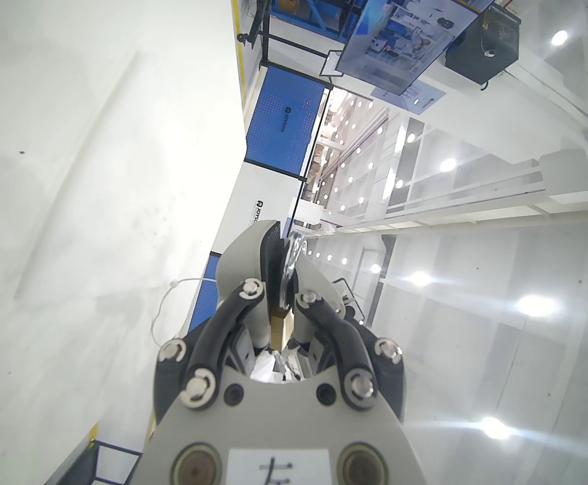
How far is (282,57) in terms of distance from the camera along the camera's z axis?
9.802 feet

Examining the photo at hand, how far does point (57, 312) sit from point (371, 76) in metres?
2.94

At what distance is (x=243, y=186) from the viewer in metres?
3.15

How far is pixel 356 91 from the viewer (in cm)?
312.0

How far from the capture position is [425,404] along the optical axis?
551.6cm

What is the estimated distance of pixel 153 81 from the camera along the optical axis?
0.18m

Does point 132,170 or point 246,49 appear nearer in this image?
point 132,170

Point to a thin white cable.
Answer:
(161, 302)

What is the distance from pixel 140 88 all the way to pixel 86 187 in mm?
91

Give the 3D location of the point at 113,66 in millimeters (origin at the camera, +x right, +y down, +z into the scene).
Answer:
(-117, -120, 137)

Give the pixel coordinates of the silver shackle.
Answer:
(294, 255)

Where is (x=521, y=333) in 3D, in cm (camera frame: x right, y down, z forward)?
(524.1, 201.2, 443.6)

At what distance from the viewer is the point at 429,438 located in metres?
5.18

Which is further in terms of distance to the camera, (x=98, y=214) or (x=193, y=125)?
(x=193, y=125)

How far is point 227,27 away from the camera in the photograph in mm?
272

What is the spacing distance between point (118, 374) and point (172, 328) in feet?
0.76

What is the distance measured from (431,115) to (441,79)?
725mm

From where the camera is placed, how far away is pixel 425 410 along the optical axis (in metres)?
5.47

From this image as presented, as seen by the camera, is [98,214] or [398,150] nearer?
[98,214]
